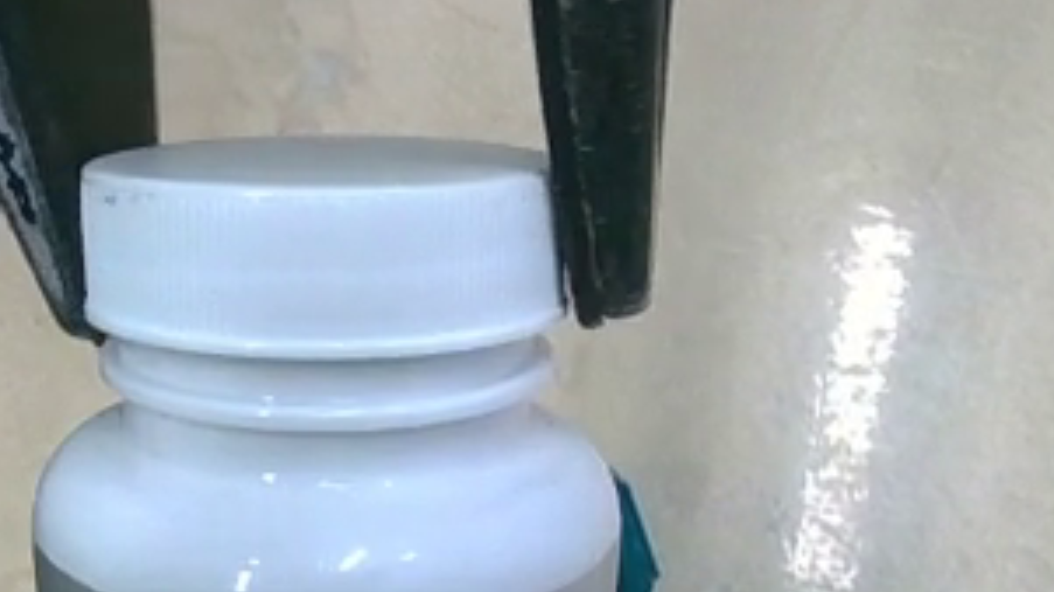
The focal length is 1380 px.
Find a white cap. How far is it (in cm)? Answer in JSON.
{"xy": [327, 246], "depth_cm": 9.6}
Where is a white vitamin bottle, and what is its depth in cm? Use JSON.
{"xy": [327, 558], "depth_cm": 9.9}
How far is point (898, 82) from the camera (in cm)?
30.6
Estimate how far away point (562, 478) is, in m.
0.11
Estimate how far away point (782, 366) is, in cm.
29.4
